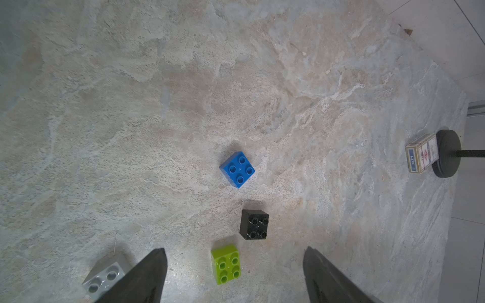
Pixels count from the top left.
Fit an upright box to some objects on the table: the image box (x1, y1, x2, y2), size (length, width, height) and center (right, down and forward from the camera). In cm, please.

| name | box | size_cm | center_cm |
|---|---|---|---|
| green toy brick | [211, 244, 241, 285] | [3.2, 3.1, 2.1] | [-2.1, 13.0, 20.3] |
| black toy brick | [240, 210, 269, 240] | [3.2, 3.1, 2.1] | [1.5, 8.8, 21.9] |

